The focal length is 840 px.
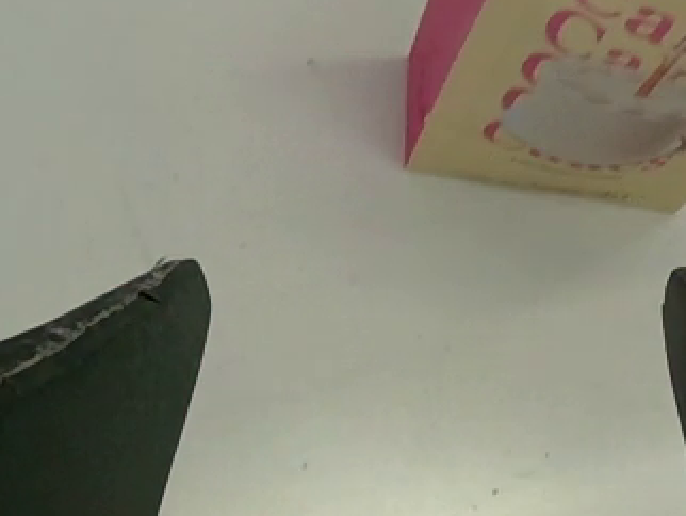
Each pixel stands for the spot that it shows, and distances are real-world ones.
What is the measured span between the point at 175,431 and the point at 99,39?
494 mm

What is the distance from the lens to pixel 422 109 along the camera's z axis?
54.6 cm

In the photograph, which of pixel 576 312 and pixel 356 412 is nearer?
pixel 356 412

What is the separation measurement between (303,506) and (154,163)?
231mm

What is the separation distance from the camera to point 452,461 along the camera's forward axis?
1.554 ft

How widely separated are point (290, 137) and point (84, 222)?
142mm

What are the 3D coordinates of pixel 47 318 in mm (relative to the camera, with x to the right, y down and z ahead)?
(-157, 32, 480)

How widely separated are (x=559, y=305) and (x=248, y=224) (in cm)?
20.5

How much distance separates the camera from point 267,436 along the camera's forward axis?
465mm

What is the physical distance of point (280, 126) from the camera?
57.4cm

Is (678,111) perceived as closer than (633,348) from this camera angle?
Yes

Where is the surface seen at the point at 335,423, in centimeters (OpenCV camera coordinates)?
(-0.3, 9.0, 47.6)

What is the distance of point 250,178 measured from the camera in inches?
21.60

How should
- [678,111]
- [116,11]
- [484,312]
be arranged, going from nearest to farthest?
[678,111] → [484,312] → [116,11]

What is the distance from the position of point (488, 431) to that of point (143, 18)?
0.370m

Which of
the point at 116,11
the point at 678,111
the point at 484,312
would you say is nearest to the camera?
the point at 678,111

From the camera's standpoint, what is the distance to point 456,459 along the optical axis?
1.558 feet

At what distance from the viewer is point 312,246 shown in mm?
531

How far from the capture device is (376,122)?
59.1 centimetres

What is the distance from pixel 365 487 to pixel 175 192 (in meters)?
0.212

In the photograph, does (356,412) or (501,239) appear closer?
(356,412)

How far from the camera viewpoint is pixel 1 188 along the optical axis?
1.689 ft

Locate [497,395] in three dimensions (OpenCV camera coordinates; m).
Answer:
(0.093, 0.082, 0.499)
